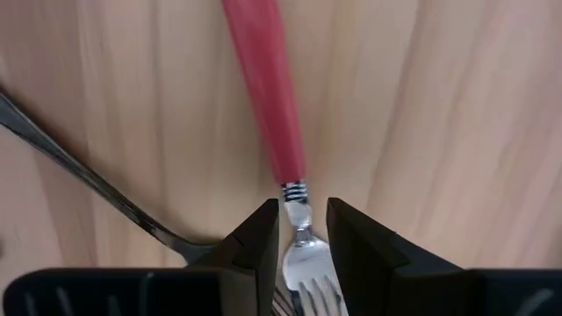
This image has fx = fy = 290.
If you widened the canvas to add room next to the dark grey metal fork at pixel [83, 180] on the side away from the red-handled fork at pixel [267, 92], which edge would you extend, left or right? left
Drawing a vertical divider line midway between the dark grey metal fork at pixel [83, 180] and the red-handled fork at pixel [267, 92], which side of it is the red-handled fork at pixel [267, 92] on, left or right? right
In a coordinate system for this image where y increases upward, would the dark grey metal fork at pixel [83, 180] get a lower y value than the red-handled fork at pixel [267, 92]? yes
Printing this photo line by line beginning at the top, would the dark grey metal fork at pixel [83, 180] start printing later than the red-handled fork at pixel [267, 92]? yes
